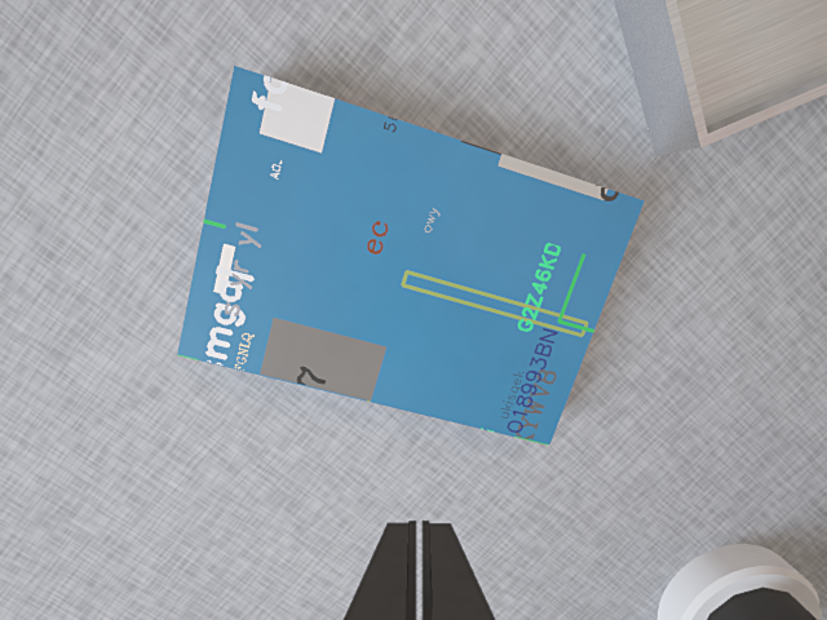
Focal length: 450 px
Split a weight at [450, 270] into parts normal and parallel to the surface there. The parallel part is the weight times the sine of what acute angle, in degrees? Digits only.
0
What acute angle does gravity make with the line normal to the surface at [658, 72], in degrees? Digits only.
90
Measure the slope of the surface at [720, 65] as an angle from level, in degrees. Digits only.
0
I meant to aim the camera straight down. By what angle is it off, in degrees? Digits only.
13
